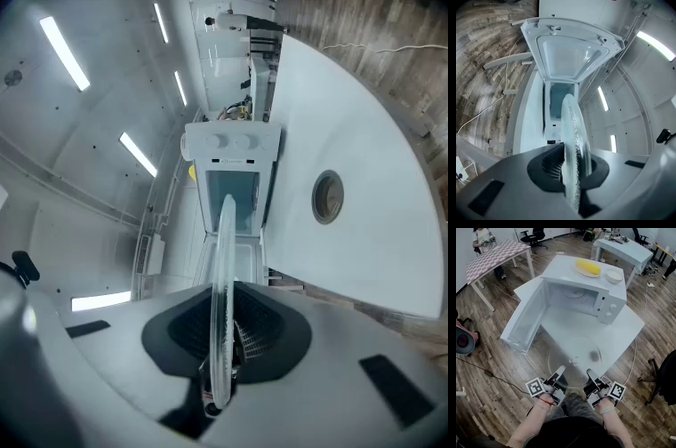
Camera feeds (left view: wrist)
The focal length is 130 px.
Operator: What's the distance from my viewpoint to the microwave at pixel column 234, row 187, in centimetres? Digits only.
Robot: 69.7
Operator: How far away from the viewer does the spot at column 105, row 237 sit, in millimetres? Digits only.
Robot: 2349
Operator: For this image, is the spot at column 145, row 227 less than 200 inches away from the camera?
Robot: Yes.
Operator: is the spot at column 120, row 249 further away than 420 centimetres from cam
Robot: No.
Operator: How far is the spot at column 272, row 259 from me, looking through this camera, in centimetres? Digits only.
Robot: 40.4
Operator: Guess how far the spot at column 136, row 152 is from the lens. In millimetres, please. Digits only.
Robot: 2346
